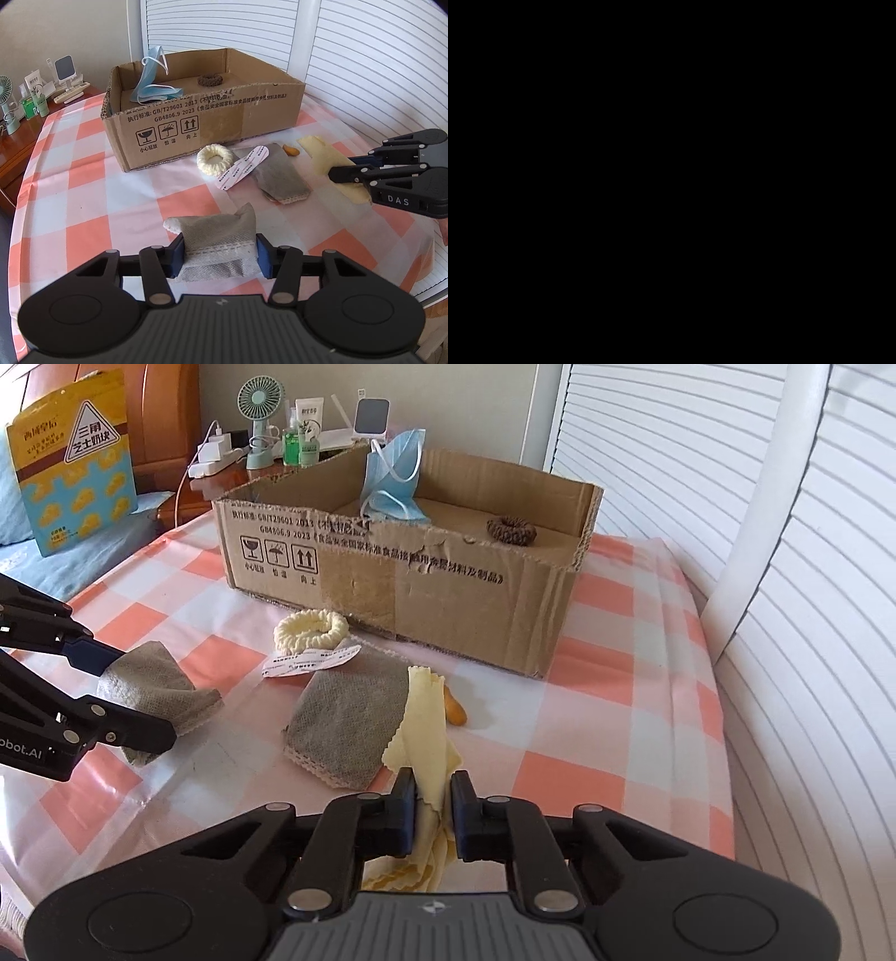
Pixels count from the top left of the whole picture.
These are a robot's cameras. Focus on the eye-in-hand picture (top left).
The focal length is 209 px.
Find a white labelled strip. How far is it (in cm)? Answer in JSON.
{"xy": [243, 166], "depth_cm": 21.9}
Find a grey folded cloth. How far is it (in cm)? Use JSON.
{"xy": [218, 234], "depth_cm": 14.0}
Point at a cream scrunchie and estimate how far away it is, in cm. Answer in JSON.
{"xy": [215, 160], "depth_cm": 23.2}
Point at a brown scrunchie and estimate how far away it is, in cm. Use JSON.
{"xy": [210, 80], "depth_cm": 35.1}
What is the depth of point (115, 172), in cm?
23.1
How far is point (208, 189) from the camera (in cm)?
21.9
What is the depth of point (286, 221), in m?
0.195
